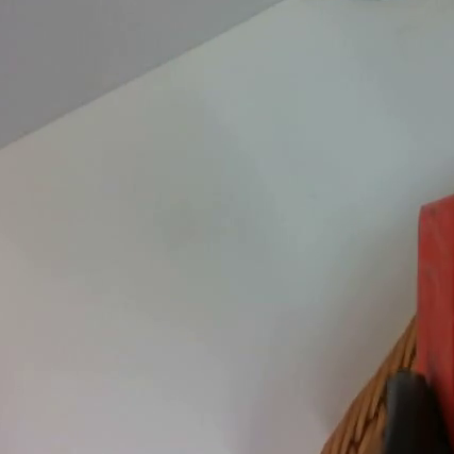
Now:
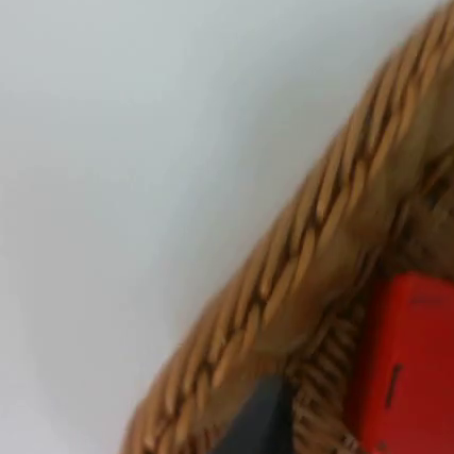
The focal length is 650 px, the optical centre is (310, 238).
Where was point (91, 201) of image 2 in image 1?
[260, 321]
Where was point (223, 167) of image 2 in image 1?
[348, 293]
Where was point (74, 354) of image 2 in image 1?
[252, 428]
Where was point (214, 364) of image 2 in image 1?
[358, 443]
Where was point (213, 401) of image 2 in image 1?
out of view
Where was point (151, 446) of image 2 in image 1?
out of view
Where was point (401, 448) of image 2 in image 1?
out of view
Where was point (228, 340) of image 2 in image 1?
[365, 428]
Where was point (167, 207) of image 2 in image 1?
[310, 323]
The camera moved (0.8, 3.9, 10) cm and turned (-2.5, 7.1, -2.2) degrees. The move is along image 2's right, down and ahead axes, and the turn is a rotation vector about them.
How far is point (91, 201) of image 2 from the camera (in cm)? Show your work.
In image 1: (260, 321)
Lens distortion: small
Corrected for the turn = (260, 321) rotated by (2.5, -7.1, 2.2) degrees = (176, 290)
Shift in y = 290 - 201 = 89 px
Pixels from centre = 290 - 238 = 52 px
Depth = (focal length × move down - pixels from centre × move ahead) / shift = (650 × 3.9 - 52 × 10) / 89 = (2535 - 520) / 89 = 2015 / 89 = 22.6 cm
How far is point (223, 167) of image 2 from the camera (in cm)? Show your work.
In image 1: (348, 293)
Lens distortion: small
Corrected for the turn = (348, 293) rotated by (2.5, -7.1, 2.2) degrees = (266, 264)
Shift in y = 264 - 167 = 97 px
Pixels from centre = 264 - 238 = 26 px
Depth = (focal length × move down - pixels from centre × move ahead) / shift = (650 × 3.9 - 26 × 10) / 97 = (2535 - 260) / 97 = 2275 / 97 = 23.5 cm
